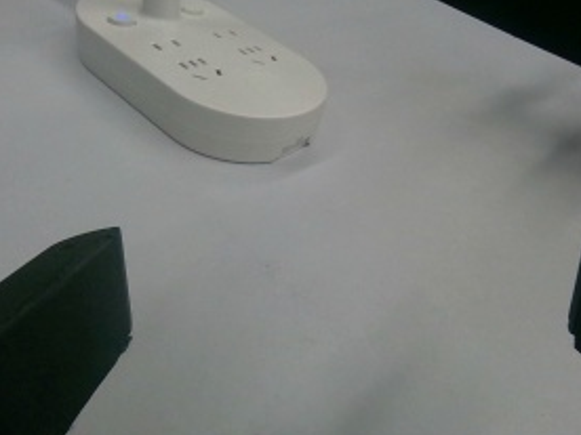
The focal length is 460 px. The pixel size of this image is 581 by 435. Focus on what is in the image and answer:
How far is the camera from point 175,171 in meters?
0.233

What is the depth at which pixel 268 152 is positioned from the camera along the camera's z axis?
0.246 metres

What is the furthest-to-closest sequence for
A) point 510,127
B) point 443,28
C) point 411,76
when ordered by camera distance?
point 443,28, point 411,76, point 510,127

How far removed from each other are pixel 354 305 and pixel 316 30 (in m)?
0.303

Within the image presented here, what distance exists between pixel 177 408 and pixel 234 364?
0.95 inches

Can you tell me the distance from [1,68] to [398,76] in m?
0.284

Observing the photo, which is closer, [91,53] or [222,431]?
[222,431]

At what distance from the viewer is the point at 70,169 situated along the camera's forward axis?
21.9 centimetres

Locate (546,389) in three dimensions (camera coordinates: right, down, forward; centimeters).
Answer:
(10.4, 7.0, 18.2)

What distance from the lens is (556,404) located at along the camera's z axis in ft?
0.583

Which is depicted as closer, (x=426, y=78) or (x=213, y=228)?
(x=213, y=228)

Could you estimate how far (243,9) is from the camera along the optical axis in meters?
0.412

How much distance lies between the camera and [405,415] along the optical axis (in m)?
0.162

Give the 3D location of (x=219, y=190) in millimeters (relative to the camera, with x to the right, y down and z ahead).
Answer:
(-35, -14, 230)

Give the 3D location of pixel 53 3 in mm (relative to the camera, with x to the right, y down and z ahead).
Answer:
(-176, -160, 342)

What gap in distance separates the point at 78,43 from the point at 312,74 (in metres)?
0.143

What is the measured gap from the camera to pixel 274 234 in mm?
215

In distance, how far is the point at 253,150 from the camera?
24.1cm

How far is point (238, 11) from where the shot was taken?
16.01 inches

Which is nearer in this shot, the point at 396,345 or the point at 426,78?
the point at 396,345

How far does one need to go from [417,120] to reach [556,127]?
138 millimetres

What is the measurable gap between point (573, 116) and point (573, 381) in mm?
297

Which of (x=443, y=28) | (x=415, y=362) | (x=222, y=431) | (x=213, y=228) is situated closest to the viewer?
(x=222, y=431)
